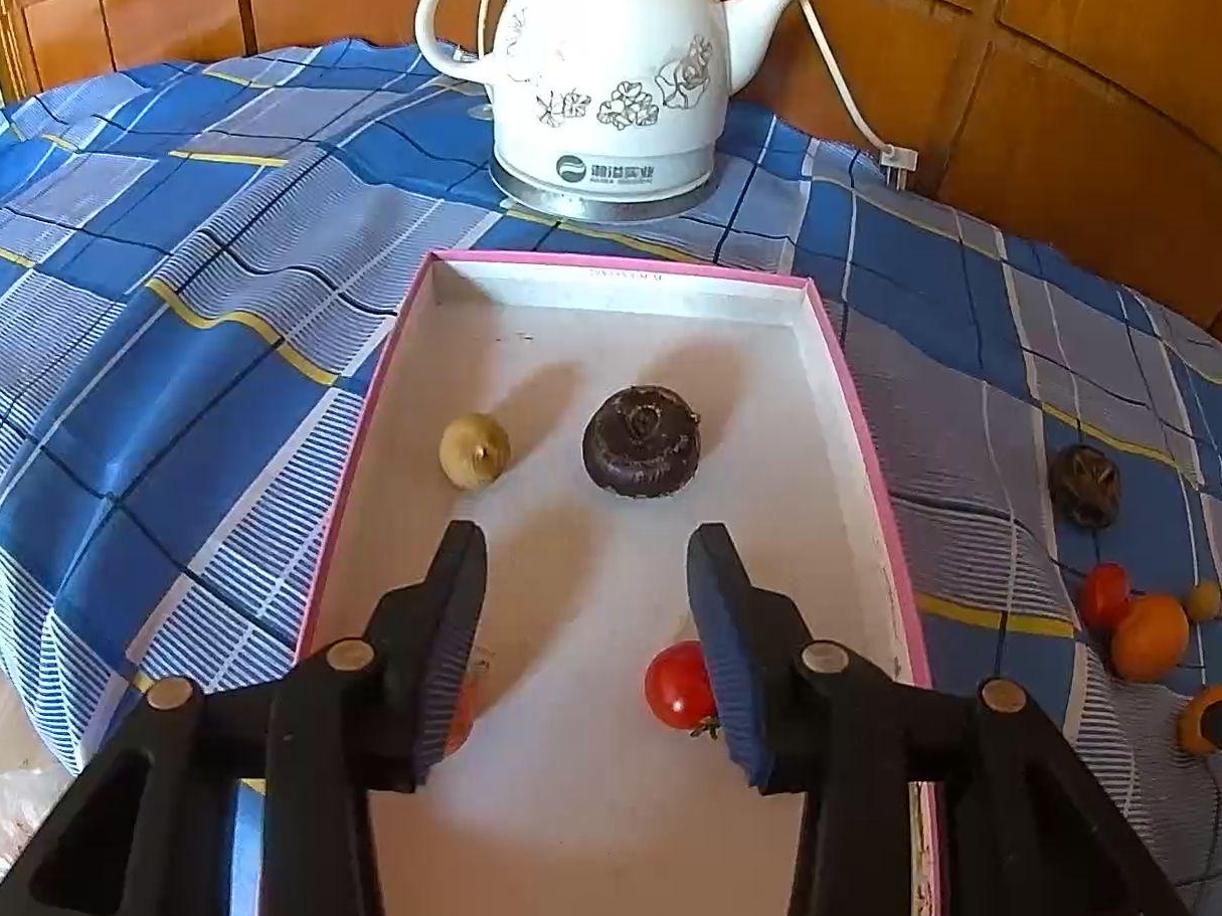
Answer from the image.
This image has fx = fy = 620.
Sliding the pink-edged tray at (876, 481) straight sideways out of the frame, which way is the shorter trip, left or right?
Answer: Right
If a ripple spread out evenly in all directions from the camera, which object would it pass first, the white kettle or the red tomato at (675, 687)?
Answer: The red tomato
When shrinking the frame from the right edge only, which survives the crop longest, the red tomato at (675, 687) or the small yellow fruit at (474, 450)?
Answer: The small yellow fruit
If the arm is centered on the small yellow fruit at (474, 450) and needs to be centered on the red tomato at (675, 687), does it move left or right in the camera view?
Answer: Right
